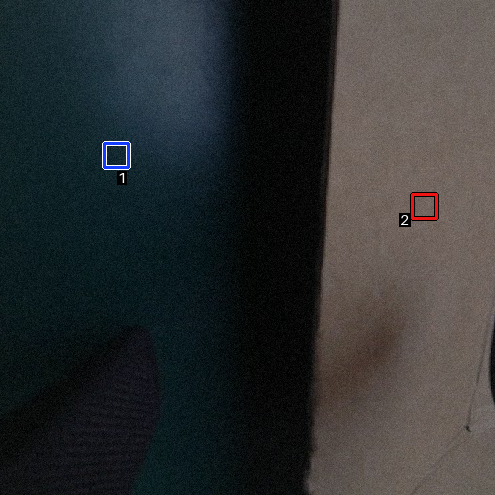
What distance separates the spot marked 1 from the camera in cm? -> 12.0 cm
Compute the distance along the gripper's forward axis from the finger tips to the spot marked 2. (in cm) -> 1.6 cm
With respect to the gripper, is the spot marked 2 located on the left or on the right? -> right
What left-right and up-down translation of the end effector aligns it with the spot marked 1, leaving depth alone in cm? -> left by 4.8 cm, then up by 4.4 cm
